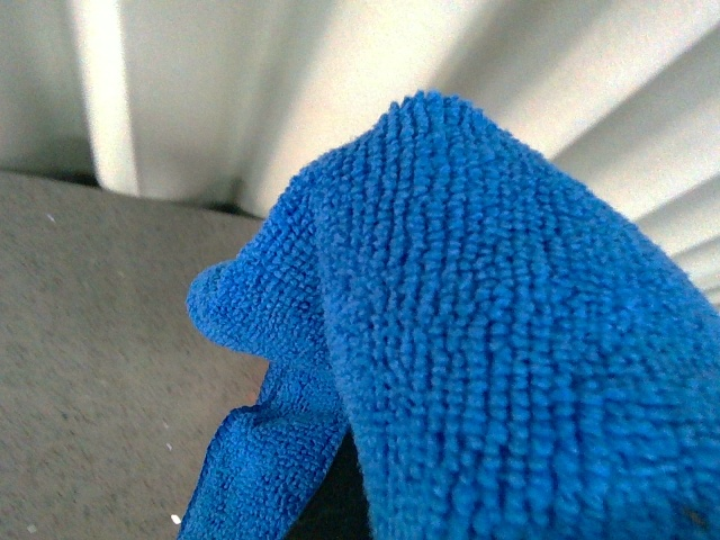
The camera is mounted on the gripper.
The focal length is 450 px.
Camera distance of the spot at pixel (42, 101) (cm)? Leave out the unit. 39.2
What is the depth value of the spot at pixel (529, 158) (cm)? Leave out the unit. 7.3
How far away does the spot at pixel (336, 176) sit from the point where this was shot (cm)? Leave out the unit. 7.4
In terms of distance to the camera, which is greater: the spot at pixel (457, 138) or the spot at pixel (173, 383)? spot at pixel (173, 383)
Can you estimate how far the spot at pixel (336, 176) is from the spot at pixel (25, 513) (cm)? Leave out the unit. 38.8
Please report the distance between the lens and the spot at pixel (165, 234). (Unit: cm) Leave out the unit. 45.5
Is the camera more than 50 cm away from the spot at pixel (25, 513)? No.
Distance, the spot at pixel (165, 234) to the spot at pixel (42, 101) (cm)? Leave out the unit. 15.3
